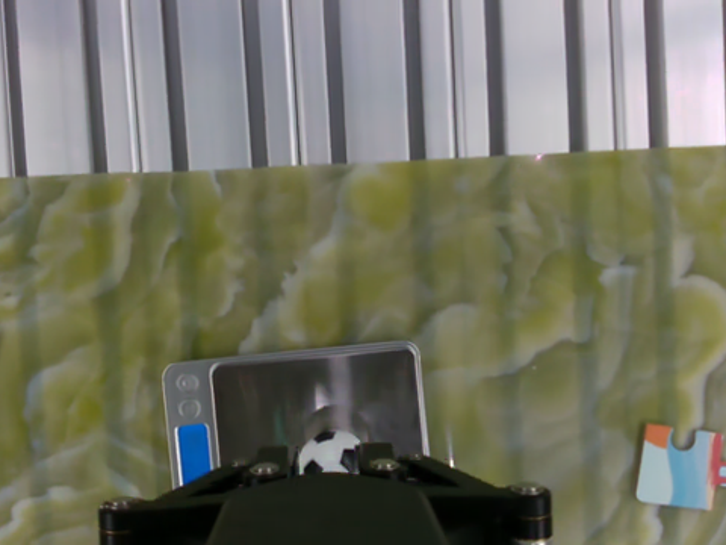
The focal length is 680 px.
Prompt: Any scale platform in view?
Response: yes

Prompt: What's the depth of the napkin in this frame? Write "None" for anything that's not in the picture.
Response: None

